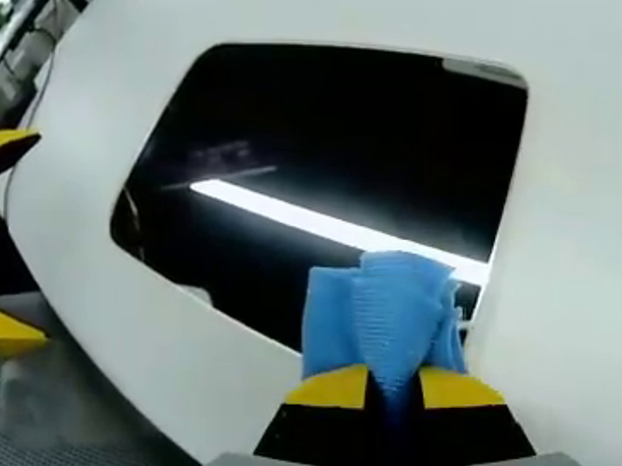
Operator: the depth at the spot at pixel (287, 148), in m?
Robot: Around 0.185 m.
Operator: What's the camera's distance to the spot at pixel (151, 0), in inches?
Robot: I'd say 14.3 in.
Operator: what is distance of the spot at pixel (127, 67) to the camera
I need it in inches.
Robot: The camera is 12.3 in from the spot at pixel (127, 67).
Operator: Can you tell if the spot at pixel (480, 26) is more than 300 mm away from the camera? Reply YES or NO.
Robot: NO
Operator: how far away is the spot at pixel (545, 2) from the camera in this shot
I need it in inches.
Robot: It's 6.2 in away.
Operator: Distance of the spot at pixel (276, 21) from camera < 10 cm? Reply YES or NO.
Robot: NO
